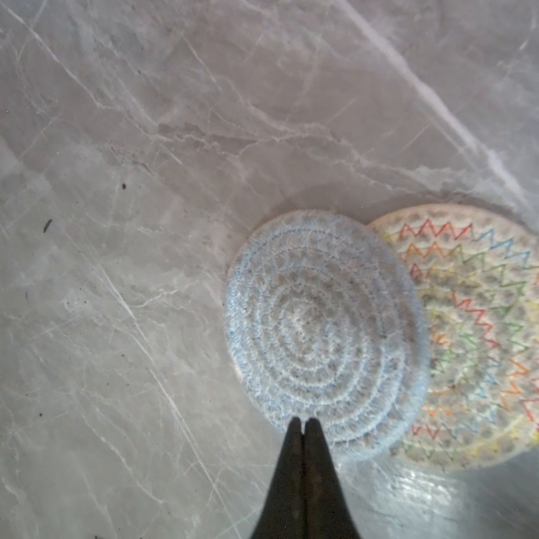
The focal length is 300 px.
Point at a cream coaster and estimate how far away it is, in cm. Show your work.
Position in the image: (500, 336)
Edge pixels: (472, 206), (495, 464)
Span in pixels = sqrt((495 - 472)^2 + (464 - 206)^2) = 259 px
Real span: about 10.2 cm
Distance from the camera = focal length * real span / span in pixels = 300 * 10.2 / 259 = 11.8 cm
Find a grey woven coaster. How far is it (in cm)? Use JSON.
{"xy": [318, 336], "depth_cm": 14.6}
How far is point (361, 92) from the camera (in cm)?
13.4
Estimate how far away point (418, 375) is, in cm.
13.3
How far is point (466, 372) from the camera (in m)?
0.127
